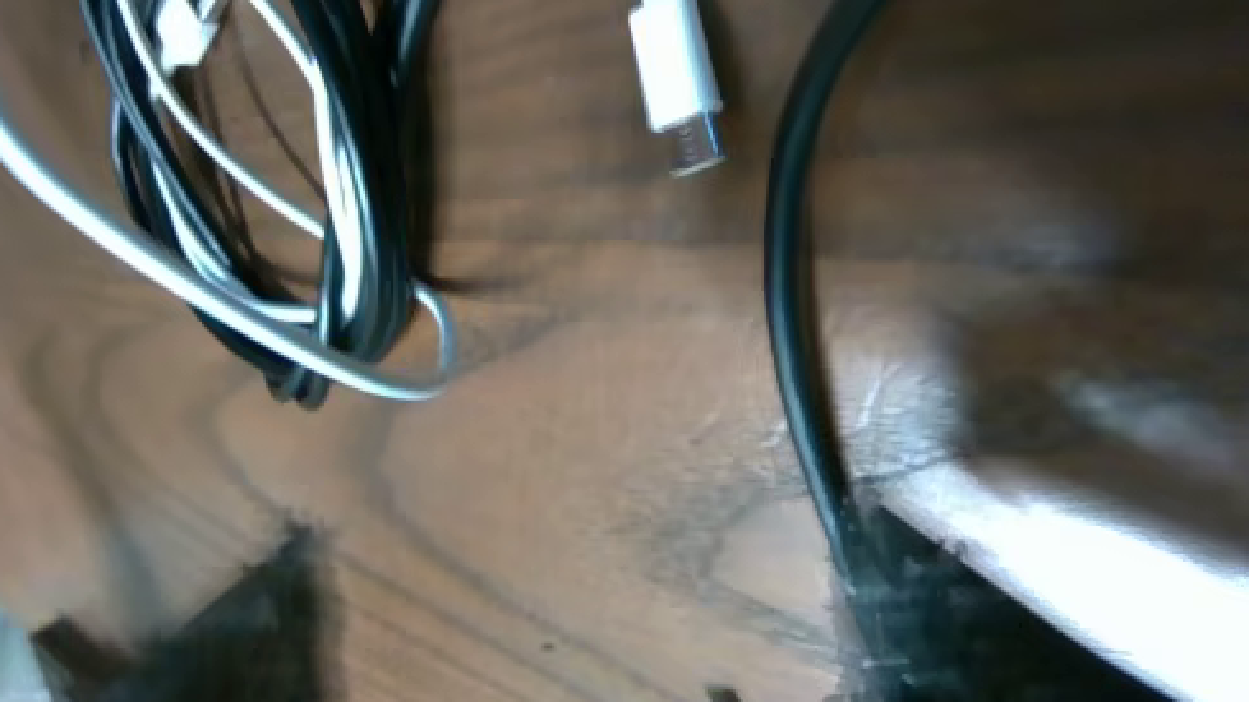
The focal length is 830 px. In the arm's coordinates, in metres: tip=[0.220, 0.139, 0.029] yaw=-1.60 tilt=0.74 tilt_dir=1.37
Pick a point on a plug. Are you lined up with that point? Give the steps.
Plug: at (667, 34)
Spot straight below the gripper: (754, 451)
Offset right in the picture ≈ -0.015 m
Offset up in the picture ≈ 0.060 m
Picture right, in the arm's axes = (cos(yaw), sin(yaw)) = (cos(-1.60), sin(-1.60)) = (-0.029, -1.000)
Picture up, in the arm's axes = (-sin(yaw), cos(yaw)) = (1.000, -0.029)
Move = offset right × picture right + offset up × picture up = -0.015 × (-0.029, -1.000) + 0.060 × (1.000, -0.029) = (0.060, 0.013) m
Goal = tip + move = (0.220, 0.139) + (0.060, 0.013) = (0.280, 0.152) m
Distance to move = √(0.060² + 0.013²) = 0.061 m
Lined up (within 0.02 m)? 0.061 ≥ 0.02, so no
